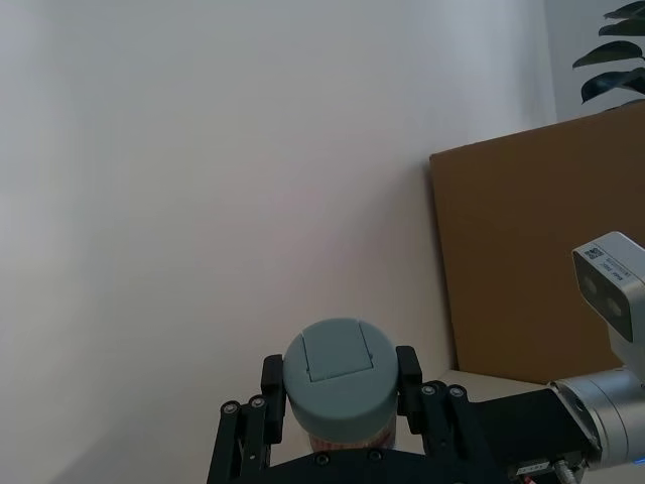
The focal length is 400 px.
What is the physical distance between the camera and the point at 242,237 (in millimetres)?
565

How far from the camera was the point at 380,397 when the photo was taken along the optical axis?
0.168m

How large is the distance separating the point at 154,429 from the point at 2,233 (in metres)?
0.266

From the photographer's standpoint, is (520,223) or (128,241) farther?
(520,223)

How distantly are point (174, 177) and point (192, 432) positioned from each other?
0.319 m

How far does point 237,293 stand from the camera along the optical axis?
0.553 meters

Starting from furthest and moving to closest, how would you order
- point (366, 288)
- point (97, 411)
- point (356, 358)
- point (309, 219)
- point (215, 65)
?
point (366, 288), point (309, 219), point (215, 65), point (97, 411), point (356, 358)

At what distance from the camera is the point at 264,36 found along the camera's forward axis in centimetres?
61.0

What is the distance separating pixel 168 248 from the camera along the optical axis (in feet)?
1.603

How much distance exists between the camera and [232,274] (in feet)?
1.804

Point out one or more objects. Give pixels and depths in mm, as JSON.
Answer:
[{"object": "pale blue cap", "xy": [338, 376], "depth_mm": 174}, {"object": "brown cardboard panel", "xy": [524, 253], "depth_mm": 790}]

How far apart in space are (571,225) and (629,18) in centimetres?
129.3

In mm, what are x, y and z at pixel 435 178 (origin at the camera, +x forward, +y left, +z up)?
(896, -252, 129)

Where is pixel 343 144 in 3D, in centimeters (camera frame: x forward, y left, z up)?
(72.7, -3.4, 16.7)

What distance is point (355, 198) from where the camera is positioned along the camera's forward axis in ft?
2.432

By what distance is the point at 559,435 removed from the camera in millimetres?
259

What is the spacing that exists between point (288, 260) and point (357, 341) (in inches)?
17.48

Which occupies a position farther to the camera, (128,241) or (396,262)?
(396,262)
